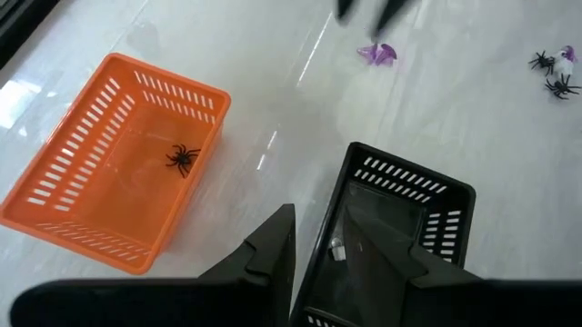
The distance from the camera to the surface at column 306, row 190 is 280 millimeters.
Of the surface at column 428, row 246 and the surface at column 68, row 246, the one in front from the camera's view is the surface at column 68, row 246.
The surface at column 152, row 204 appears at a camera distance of 258 millimeters.
